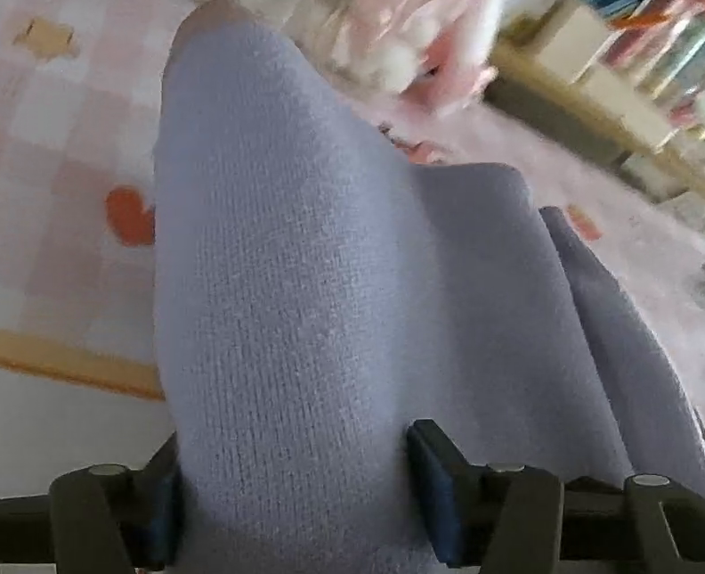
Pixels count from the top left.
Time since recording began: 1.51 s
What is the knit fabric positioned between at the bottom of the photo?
The fabric is between the dark jaws of the gripper.
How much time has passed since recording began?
1.51 s have passed since recording began.
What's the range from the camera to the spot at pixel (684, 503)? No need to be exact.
0.09 metres.
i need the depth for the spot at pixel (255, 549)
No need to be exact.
0.11 metres.
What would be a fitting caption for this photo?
Gripper handling a soft lavender cloth over a pink checked surface.
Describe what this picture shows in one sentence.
A gripper's dark jaws are around a fold of soft lavender-grey knit fabric, above a surface with a pink and white checked pattern, with blurry pink and white items and a shelf behind.
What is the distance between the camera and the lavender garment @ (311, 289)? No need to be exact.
0.14 metres.
